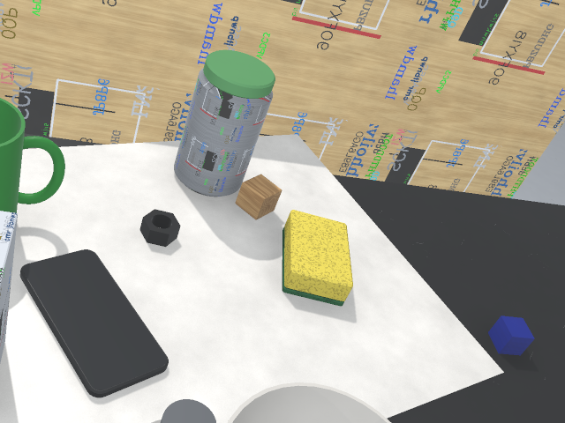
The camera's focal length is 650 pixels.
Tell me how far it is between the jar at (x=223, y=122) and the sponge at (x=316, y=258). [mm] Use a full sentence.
The actual distance between the jar at (x=223, y=122) and the sponge at (x=316, y=258) is close to 162 mm.
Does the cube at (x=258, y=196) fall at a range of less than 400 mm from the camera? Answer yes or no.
no
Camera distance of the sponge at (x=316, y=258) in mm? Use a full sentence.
From where the picture was taken, the sponge at (x=316, y=258) is about 640 mm away.
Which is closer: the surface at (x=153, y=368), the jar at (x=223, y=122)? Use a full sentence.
Of the two, the surface at (x=153, y=368) and the jar at (x=223, y=122), the one nearest the camera is the surface at (x=153, y=368).
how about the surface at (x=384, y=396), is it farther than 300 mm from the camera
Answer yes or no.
yes
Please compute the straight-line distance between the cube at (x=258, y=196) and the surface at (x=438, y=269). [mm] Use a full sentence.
The Euclidean distance from the cube at (x=258, y=196) to the surface at (x=438, y=269) measures 224 mm.
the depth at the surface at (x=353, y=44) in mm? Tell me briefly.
The depth at the surface at (x=353, y=44) is 1010 mm.
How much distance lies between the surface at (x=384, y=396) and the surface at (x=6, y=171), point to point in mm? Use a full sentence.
Taking depth into account, the surface at (x=384, y=396) and the surface at (x=6, y=171) are 370 mm apart.
